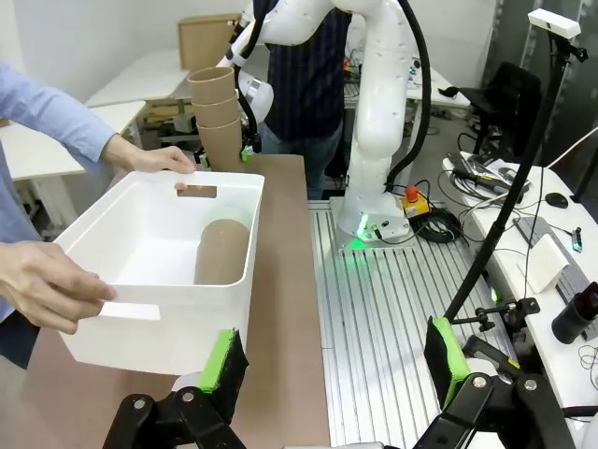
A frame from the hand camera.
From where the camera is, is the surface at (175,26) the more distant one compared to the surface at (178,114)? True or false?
True.
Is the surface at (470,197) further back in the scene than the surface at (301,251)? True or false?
True.
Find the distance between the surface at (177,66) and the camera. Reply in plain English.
Roughly 2.1 m from the viewpoint.
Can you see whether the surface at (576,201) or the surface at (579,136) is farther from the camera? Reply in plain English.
That's the surface at (579,136).
